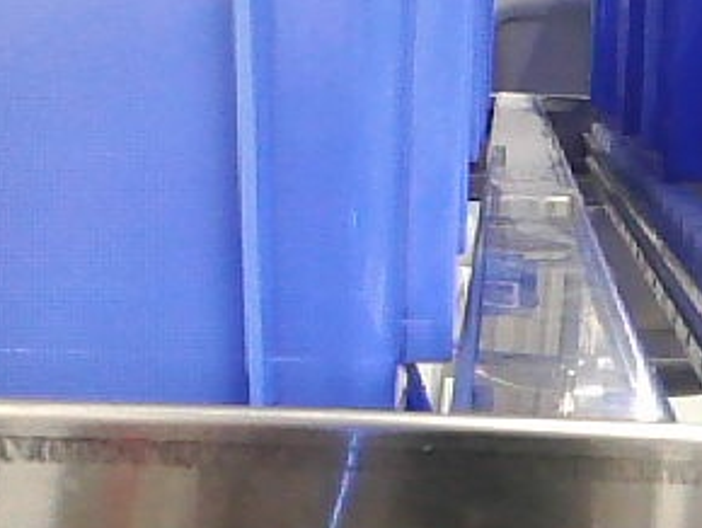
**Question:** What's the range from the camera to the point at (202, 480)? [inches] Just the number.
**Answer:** 8.6

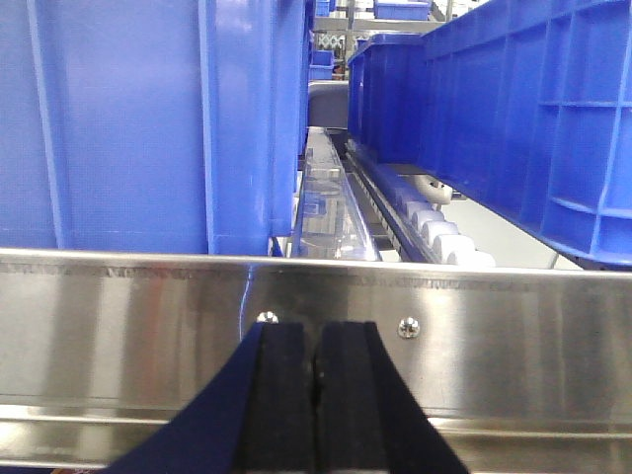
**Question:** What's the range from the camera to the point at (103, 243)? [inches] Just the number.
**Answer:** 8.8

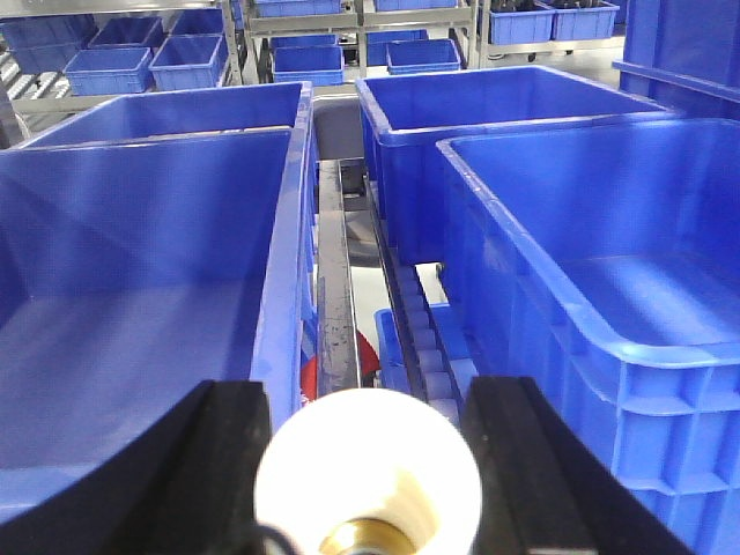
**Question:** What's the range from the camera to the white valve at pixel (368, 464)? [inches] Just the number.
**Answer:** 4.1

